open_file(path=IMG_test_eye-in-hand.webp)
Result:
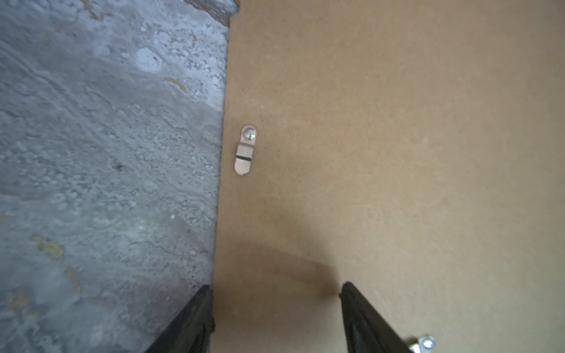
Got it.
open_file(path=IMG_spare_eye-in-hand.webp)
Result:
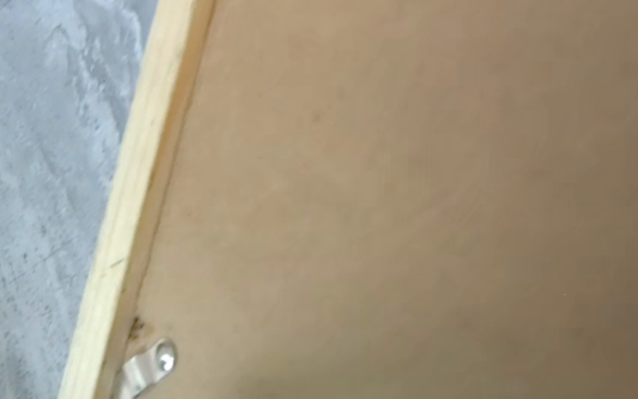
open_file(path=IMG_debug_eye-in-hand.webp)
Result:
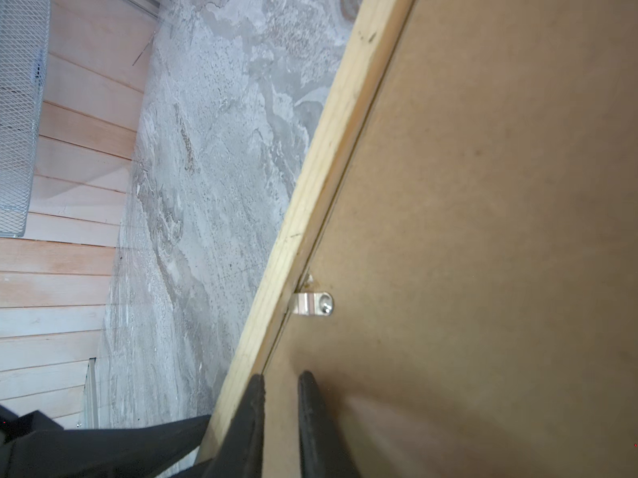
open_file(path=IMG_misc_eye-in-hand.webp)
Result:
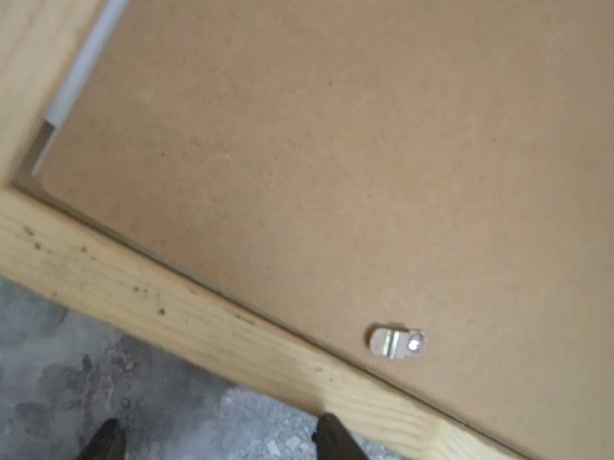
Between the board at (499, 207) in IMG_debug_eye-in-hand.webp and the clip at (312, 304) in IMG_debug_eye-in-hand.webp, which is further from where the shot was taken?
clip
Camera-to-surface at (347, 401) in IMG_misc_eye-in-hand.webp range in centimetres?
11.3
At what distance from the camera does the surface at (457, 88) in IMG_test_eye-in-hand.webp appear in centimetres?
11.3
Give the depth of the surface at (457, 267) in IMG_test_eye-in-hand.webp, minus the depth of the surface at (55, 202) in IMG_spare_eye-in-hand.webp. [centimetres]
-5.6
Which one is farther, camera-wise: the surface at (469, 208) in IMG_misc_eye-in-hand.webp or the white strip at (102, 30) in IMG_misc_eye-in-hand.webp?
surface at (469, 208) in IMG_misc_eye-in-hand.webp
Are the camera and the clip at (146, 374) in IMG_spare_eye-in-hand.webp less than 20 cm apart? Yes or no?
yes
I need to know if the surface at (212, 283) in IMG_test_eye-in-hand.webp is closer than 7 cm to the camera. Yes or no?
no
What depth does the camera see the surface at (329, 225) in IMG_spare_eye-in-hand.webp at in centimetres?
9.7
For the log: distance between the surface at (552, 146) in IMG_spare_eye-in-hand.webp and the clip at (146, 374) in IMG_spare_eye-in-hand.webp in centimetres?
9.2
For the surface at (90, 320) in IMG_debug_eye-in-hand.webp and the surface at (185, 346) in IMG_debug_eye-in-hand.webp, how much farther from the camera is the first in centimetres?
34.8
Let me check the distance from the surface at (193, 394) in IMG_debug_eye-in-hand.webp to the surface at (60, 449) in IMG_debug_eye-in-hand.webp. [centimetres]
9.5
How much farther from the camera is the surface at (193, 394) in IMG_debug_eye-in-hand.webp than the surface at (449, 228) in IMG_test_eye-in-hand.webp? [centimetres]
8.1
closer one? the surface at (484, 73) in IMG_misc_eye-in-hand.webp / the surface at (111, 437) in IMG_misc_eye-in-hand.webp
surface at (111, 437) in IMG_misc_eye-in-hand.webp
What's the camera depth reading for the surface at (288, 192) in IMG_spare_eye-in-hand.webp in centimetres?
10.2
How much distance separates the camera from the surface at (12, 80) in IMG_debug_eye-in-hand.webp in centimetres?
30.4
